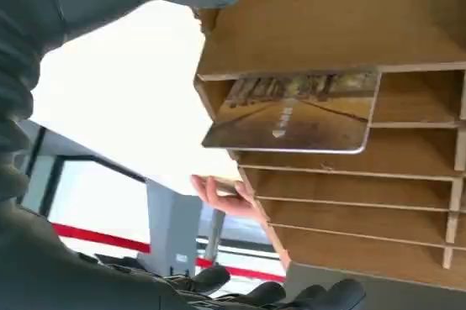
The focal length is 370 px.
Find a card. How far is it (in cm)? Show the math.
Location: (295, 113)
Edge pixels: (215, 111), (371, 111)
Size in the image = 371 - 215 = 156 px
Physical size: about 5.5 cm
Depth = focal length * physical size / size in the image = 370 * 5.5 / 156 = 13.0 cm
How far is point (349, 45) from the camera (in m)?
0.125
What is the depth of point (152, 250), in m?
1.486
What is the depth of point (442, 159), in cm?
15.0
